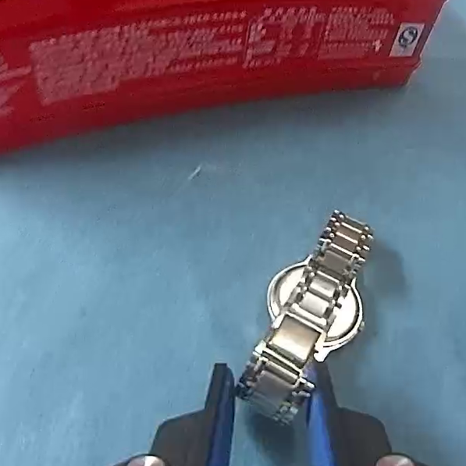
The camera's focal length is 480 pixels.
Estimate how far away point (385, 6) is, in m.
0.189
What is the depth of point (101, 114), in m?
0.182
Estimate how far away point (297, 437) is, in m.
0.142
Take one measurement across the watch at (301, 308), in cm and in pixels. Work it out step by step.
Actual span ~ 3.3 cm
Edges: (269, 284), (347, 343)
Span in pixels = sqrt((347 - 269)**2 + (343 - 284)**2) = 98 px
